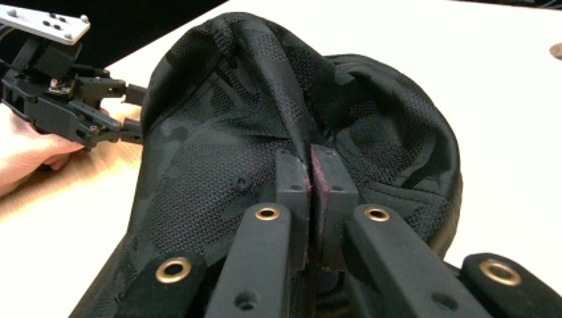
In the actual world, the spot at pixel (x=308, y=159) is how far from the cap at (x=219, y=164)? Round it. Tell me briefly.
~3 cm
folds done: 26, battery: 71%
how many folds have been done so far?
26 folds
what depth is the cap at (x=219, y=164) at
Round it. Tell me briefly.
I'd say 11 cm.
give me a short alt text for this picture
gripper jaws at a dark mesh cap
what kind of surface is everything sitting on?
it's a pale, light-coloured tabletop that looks like wood on the left.
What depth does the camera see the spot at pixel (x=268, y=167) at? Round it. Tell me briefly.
Approximately 11 cm.
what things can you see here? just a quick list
black mesh cap, gripper jaws, another gripper, part of a hand
